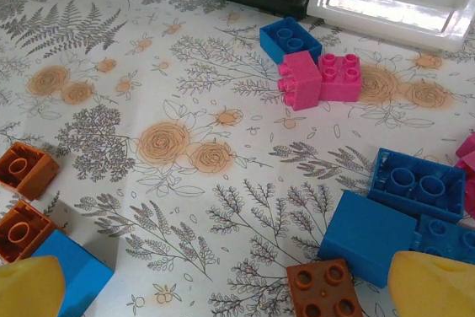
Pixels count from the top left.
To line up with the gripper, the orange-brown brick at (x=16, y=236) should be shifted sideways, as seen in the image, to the right.
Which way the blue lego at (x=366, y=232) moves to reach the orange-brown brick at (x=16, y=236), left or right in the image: left.
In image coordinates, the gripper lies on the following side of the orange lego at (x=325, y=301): left.
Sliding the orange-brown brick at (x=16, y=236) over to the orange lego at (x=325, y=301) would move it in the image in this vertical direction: down.
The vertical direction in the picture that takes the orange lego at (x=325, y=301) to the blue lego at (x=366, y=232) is up.
